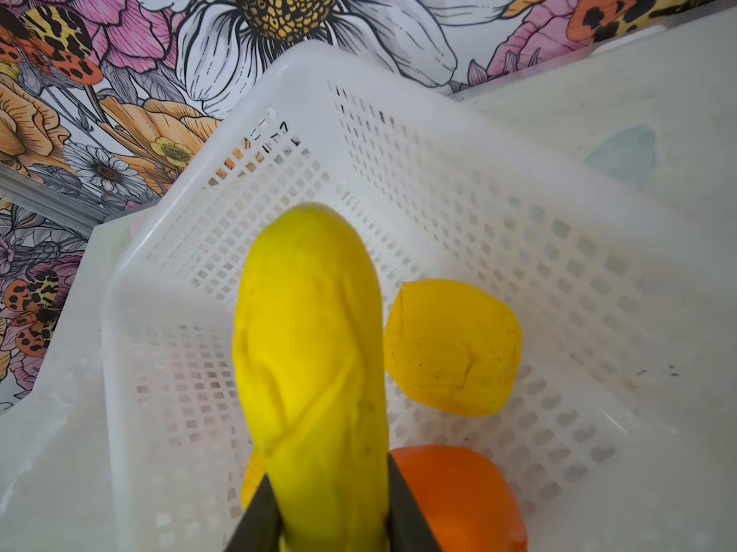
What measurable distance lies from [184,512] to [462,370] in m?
0.179

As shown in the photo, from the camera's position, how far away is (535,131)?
25.0 cm

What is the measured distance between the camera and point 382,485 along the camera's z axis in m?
0.065

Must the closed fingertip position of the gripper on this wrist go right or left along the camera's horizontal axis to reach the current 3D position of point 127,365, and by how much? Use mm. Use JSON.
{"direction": "left", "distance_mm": 168}

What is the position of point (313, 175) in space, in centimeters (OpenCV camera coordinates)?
(-5.3, -8.7, 28.8)

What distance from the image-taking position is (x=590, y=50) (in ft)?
0.896

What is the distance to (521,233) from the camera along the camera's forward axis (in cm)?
14.3

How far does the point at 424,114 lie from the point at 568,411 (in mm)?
163

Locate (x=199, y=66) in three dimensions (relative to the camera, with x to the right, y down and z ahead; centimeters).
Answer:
(-17.3, -19.9, 30.7)

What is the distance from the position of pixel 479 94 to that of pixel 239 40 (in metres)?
0.221

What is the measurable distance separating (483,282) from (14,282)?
0.778 metres

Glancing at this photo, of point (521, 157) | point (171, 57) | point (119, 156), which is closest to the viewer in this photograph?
point (521, 157)

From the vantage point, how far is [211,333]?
0.942 feet

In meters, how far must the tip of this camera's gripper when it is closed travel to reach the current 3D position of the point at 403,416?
0.128

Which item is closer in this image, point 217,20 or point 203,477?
point 203,477

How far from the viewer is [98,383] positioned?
0.203 m

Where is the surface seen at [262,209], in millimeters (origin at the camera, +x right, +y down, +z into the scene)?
(-102, -58, 285)

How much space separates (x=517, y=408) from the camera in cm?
18.6

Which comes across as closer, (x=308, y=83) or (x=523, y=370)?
(x=523, y=370)

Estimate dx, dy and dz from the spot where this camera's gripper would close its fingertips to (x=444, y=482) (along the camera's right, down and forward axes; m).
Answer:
(0.044, 0.027, 0.041)

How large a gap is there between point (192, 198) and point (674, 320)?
294 mm

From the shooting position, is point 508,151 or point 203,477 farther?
point 203,477

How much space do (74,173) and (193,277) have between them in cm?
42.7

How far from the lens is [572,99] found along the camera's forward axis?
248 millimetres

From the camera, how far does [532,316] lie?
0.179m

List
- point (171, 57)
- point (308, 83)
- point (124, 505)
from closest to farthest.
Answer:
point (124, 505)
point (308, 83)
point (171, 57)

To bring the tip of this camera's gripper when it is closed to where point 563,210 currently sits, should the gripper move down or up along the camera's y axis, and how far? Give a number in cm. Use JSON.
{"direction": "up", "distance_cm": 7.6}
